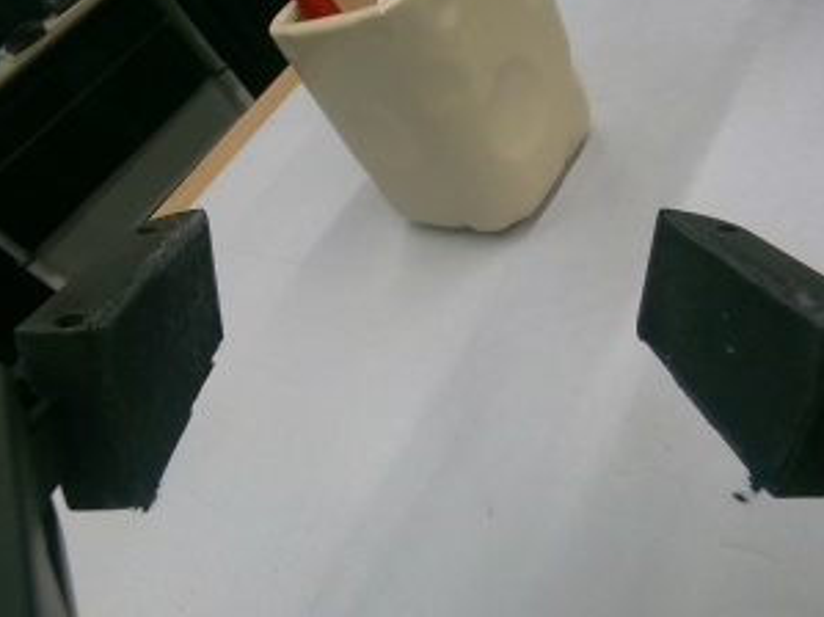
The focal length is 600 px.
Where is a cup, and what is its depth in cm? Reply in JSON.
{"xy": [456, 86], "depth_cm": 20.2}
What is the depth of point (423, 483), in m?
0.198
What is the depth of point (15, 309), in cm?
145.7
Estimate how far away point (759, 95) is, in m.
0.236
